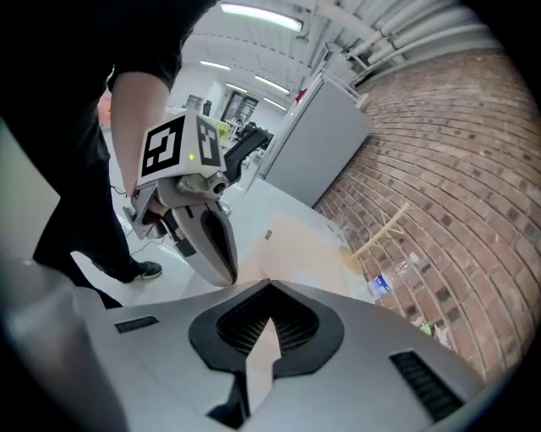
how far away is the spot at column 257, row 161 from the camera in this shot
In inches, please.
Roughly 134.0 inches.

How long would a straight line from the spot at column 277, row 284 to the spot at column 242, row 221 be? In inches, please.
Around 10.8 inches, point to point.

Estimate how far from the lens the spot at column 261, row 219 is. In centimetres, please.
That's 40.9 centimetres.

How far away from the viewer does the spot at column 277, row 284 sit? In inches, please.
Approximately 3.9 inches.

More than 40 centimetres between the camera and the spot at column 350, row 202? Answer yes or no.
yes

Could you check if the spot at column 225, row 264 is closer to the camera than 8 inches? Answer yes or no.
yes

